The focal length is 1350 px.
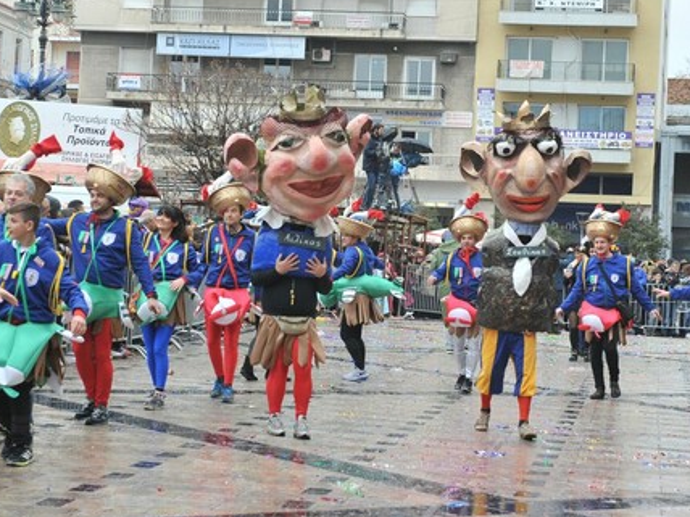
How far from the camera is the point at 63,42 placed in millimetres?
64571

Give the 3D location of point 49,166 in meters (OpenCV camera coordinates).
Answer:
(-5.00, -1.55, 23.01)

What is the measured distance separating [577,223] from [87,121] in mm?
26246

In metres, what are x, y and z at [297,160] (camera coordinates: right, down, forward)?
(-0.35, -0.72, 9.92)

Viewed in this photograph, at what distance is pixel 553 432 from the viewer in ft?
38.2

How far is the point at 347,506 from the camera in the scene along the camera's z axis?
7.67 meters

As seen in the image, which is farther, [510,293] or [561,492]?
[510,293]

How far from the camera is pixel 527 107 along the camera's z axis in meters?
11.2

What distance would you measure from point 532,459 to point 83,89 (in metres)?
42.5

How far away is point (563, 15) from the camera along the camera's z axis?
47167 mm

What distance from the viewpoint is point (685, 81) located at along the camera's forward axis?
6481 centimetres

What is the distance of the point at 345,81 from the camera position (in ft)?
159

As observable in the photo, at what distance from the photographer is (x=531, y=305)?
11093 millimetres

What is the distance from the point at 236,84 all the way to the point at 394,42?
43.1ft

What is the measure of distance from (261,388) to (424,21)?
36.0 meters

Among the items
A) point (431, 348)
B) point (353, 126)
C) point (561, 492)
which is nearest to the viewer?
point (561, 492)

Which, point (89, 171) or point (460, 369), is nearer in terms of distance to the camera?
point (89, 171)

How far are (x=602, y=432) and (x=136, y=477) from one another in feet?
16.4

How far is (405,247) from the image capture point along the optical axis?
97.1 ft

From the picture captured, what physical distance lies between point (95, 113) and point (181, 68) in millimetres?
25233

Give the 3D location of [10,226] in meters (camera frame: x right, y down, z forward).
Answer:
(-2.17, -0.21, 8.85)

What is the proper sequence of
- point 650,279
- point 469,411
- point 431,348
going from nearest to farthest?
1. point 469,411
2. point 431,348
3. point 650,279

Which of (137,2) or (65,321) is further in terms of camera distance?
(137,2)
